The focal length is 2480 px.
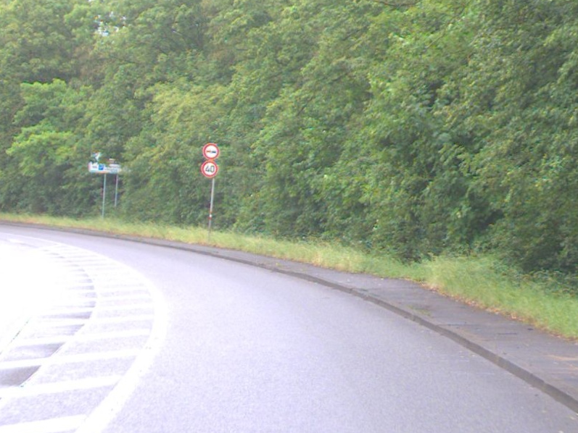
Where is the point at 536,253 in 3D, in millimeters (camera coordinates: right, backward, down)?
(4366, -43793, 653)

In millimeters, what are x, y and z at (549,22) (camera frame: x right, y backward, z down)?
(4179, -39806, -3107)

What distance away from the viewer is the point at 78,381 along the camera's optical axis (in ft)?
73.0

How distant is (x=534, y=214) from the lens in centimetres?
4450

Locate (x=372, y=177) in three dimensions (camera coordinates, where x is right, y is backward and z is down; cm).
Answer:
(231, -6908, -109)

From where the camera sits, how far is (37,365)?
2461 cm

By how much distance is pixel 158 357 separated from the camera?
2635 cm

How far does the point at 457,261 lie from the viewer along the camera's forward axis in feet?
168

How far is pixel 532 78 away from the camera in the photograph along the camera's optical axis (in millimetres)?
40692

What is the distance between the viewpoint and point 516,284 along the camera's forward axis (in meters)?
40.0

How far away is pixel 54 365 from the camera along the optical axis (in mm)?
24589

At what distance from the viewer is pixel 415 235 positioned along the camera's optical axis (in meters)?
64.4

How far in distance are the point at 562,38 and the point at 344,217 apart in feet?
129
